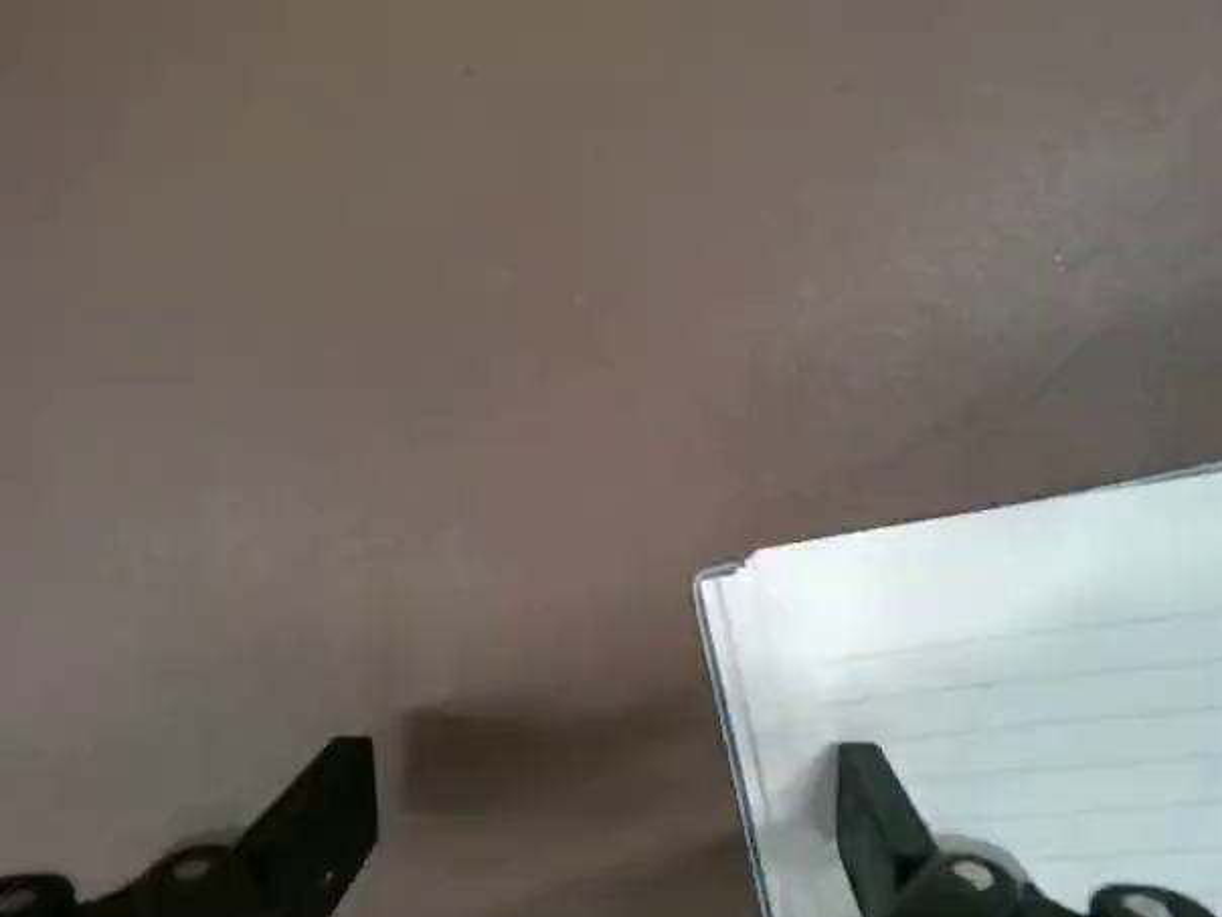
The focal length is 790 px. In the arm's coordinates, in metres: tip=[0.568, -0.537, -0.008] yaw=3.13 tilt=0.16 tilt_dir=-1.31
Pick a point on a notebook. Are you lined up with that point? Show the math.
Notebook: at (1067, 669)
Going straight down, the gripper lands at: (609, 751)
Gap right in the picture: about 0.084 m
Gap up in the picture: about 0.019 m
Picture right, in the arm's axes = (cos(yaw), sin(yaw)) = (cos(3.13), sin(3.13)) = (-1.000, 0.012)
Picture up, in the arm's axes = (-sin(yaw), cos(yaw)) = (-0.012, -1.000)
Move = gap right * picture right + gap up * picture up = 0.084 * (-1.000, 0.012) + 0.019 * (-0.012, -1.000) = (-0.084, -0.018) m
Goal = tip + move = (0.568, -0.537) + (-0.084, -0.018) = (0.484, -0.555) m
Distance to move = sqrt((-0.084)^2 + (-0.018)^2) = 0.086 m
Lined up (within 0.02 m)? 0.086 >= 0.02, so no
